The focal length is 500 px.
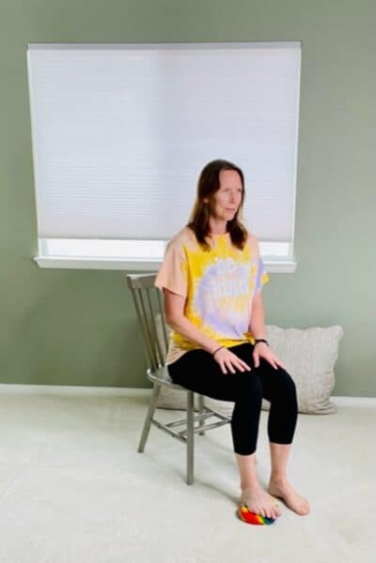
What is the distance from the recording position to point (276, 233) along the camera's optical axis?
8.73 ft

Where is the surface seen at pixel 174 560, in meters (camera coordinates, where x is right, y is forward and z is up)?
(-0.04, 1.58, -0.89)

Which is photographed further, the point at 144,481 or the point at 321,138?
the point at 321,138

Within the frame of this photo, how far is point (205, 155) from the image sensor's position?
2611mm

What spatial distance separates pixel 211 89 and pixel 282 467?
1.83 meters

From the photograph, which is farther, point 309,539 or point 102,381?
point 102,381

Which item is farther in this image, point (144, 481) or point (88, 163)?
point (88, 163)

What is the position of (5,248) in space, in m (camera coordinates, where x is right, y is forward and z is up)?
(-1.03, 2.80, 0.19)

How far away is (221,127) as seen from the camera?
2.57 meters

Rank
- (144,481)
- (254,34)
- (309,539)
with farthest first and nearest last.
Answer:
(254,34), (144,481), (309,539)

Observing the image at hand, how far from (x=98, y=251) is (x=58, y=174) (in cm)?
47

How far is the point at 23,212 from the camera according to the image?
276 cm

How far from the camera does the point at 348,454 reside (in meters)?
2.22

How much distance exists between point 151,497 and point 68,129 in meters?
1.87

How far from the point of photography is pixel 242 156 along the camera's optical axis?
260 centimetres

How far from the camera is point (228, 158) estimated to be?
2.61 meters

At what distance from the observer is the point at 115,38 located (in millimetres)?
2543

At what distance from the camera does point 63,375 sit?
289 cm

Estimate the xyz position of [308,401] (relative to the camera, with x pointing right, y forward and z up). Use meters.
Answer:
(0.63, 2.58, -0.62)

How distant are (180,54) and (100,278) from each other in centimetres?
124

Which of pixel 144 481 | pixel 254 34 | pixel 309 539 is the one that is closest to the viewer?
pixel 309 539

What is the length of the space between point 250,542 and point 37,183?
2046 millimetres

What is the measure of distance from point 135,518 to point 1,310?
1.55 m
